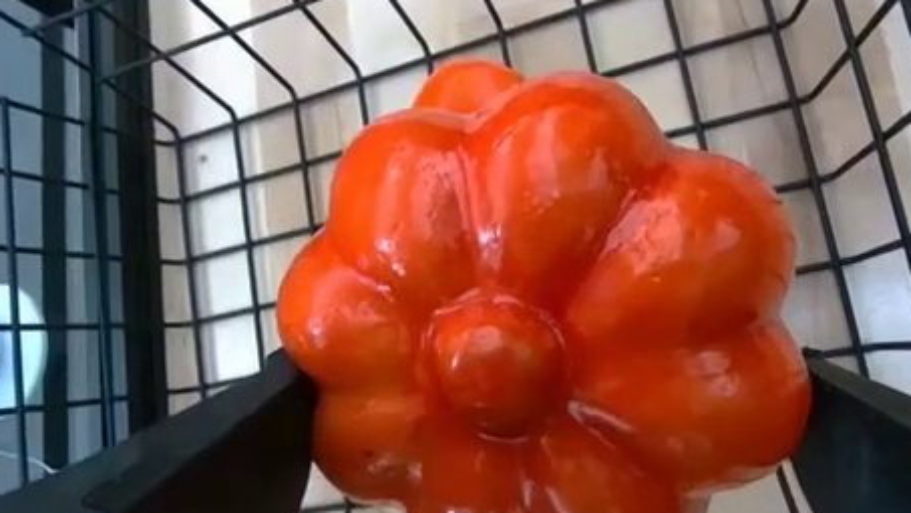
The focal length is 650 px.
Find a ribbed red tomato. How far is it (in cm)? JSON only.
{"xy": [537, 312], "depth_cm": 8.6}
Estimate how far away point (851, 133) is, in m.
0.191
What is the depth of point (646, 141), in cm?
8.7
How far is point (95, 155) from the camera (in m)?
0.258
